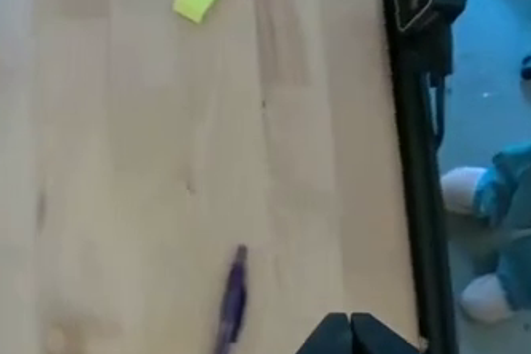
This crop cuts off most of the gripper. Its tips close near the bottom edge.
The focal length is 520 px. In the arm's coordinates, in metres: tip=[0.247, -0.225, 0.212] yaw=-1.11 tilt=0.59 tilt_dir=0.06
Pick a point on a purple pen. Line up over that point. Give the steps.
Purple pen: at (225, 335)
Spot straight below the gripper: (223, 348)
Error right in the picture ≈ 0.001 m
Error up in the picture ≈ 0.008 m
Picture right, in the arm's axes = (cos(yaw), sin(yaw)) = (cos(-1.11), sin(-1.11)) = (0.445, -0.896)
Picture up, in the arm's axes = (-sin(yaw), cos(yaw)) = (0.896, 0.445)
Move = error right × picture right + error up × picture up = 0.001 × (0.445, -0.896) + 0.008 × (0.896, 0.445) = (0.008, 0.003) m
Goal = tip + move = (0.247, -0.225) + (0.008, 0.003) = (0.255, -0.222) m
Length of the move = √(0.008² + 0.003²) = 0.009 m
Lined up already (within 0.02 m)? 0.009 < 0.02, so yes
